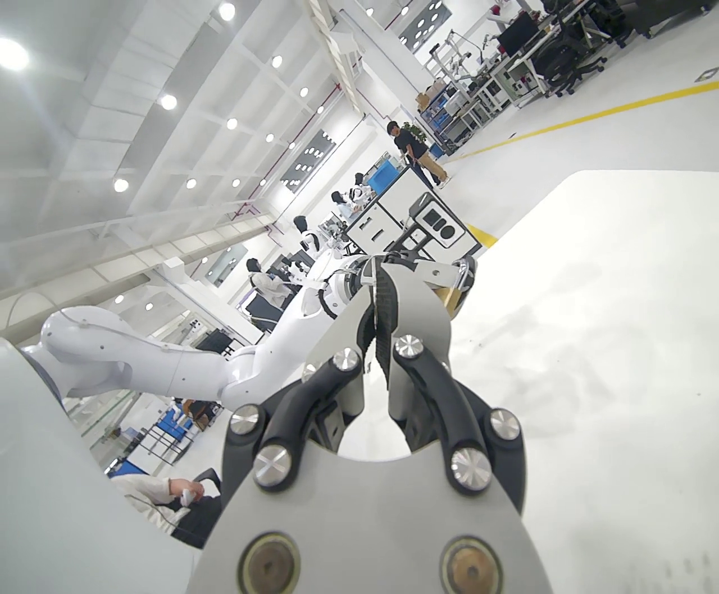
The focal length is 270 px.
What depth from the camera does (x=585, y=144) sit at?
2.149m

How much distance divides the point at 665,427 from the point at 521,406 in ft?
0.396

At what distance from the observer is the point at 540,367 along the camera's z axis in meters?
0.300

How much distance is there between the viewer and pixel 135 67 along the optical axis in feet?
8.514

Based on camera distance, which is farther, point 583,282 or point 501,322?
point 501,322

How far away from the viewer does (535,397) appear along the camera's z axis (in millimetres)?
279

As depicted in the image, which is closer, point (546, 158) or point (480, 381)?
point (480, 381)

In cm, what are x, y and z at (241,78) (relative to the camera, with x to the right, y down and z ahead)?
(-203.2, -306.9, 390.9)

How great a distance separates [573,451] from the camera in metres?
0.216

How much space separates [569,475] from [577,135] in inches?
123.40

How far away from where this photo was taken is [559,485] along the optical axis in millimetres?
206

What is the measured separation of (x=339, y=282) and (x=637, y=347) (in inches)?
11.89

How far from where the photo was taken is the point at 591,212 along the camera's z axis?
411mm

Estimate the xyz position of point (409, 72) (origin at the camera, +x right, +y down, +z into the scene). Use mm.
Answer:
(666, -3801, 4868)

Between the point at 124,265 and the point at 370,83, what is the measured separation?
19.668ft

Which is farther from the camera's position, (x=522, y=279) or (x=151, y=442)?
(x=151, y=442)

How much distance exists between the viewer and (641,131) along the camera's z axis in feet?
5.527

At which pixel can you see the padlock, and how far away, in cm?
[453, 298], 20.7 cm
